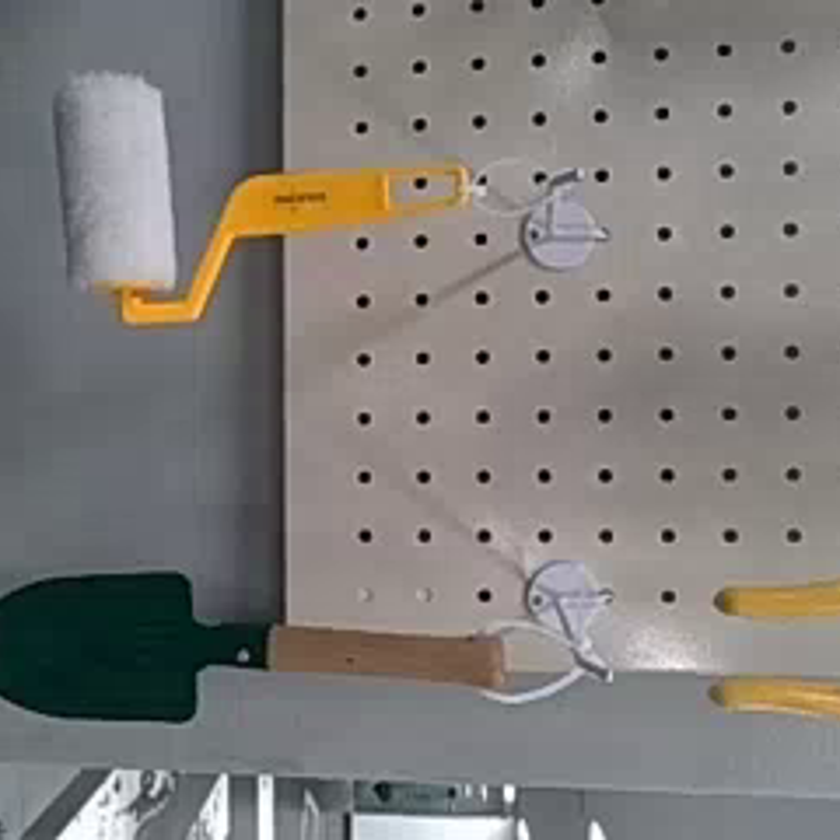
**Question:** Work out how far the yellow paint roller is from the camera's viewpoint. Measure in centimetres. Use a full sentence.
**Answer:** The camera depth at the yellow paint roller is 27.6 cm.

